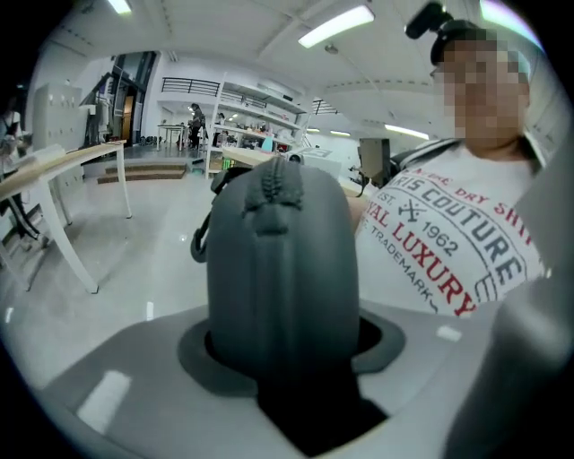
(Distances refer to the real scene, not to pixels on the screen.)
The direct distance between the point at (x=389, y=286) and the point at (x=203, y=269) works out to one hundred three centimetres.
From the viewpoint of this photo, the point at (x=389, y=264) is seventeen centimetres away.
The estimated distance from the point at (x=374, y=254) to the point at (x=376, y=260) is one centimetre.
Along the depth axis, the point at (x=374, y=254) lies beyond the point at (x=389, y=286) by four centimetres.
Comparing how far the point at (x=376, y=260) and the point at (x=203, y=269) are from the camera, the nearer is the point at (x=376, y=260).
